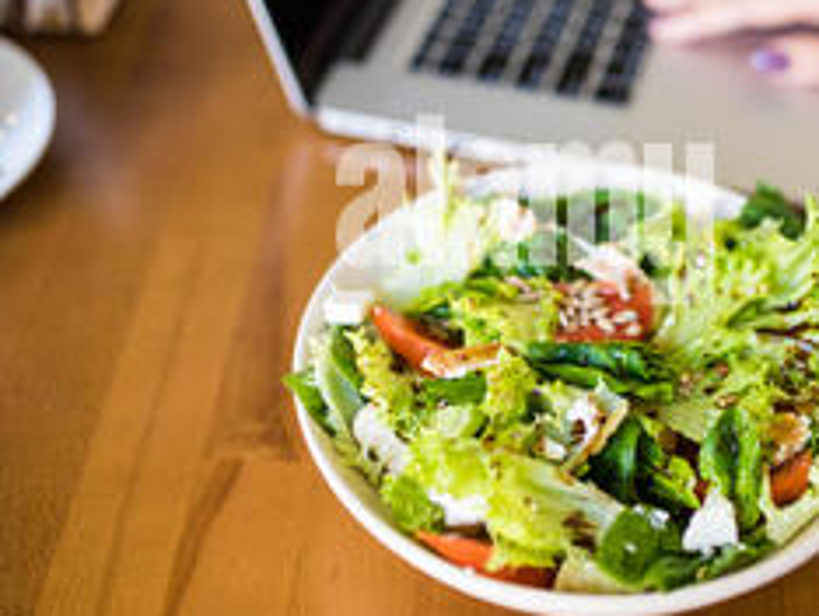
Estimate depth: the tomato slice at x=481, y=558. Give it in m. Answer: 0.547 m
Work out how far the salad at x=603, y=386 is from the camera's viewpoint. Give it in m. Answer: 0.571 m
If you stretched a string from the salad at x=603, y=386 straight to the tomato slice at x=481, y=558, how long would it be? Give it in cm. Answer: 6.6 cm
